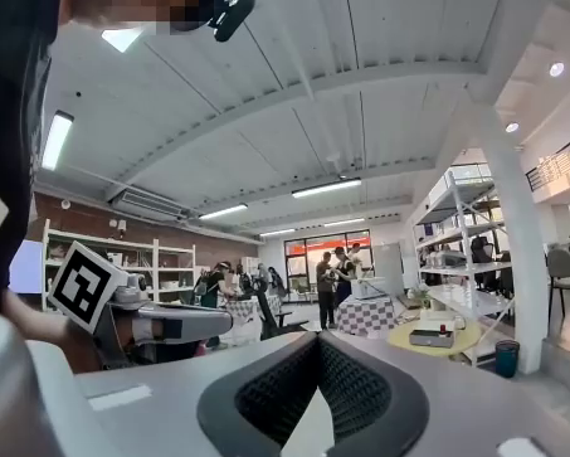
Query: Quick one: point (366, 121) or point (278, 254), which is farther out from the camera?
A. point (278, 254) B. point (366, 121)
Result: A
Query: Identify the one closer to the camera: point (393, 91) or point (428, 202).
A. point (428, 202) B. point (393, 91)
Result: B
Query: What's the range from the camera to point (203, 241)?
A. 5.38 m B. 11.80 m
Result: A
